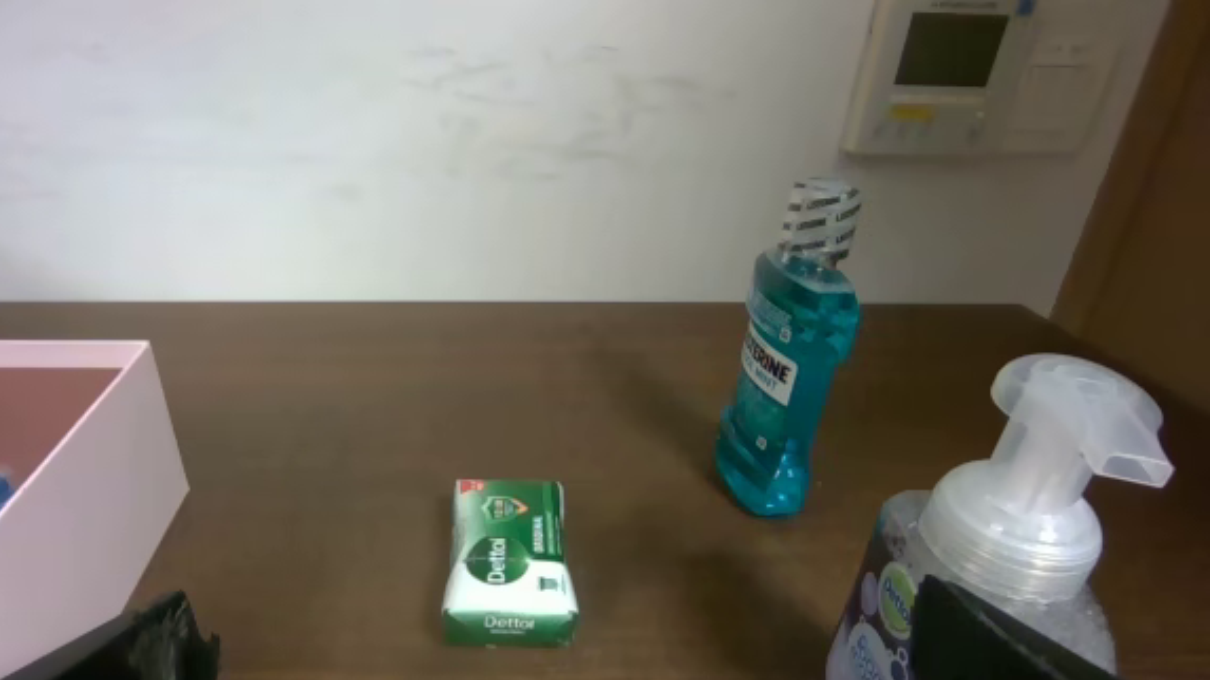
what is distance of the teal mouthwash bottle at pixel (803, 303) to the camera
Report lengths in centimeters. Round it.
33 centimeters

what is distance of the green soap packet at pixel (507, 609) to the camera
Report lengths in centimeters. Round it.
28 centimeters

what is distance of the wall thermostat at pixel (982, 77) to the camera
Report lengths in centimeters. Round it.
56 centimeters

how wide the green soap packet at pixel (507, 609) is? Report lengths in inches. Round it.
2 inches

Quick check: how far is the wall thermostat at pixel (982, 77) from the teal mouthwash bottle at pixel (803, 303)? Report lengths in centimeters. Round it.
40 centimeters

